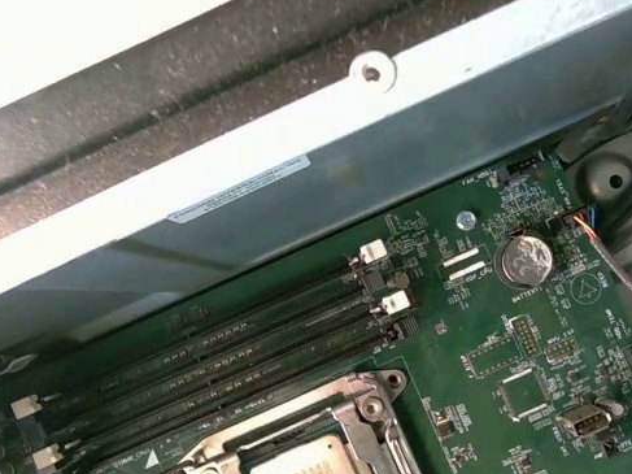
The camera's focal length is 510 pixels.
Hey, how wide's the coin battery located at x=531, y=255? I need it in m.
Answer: 0.020
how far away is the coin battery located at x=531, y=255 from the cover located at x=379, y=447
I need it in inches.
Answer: 3.7
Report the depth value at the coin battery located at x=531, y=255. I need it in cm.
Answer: 19.8
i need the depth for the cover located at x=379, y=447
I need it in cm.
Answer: 19.8
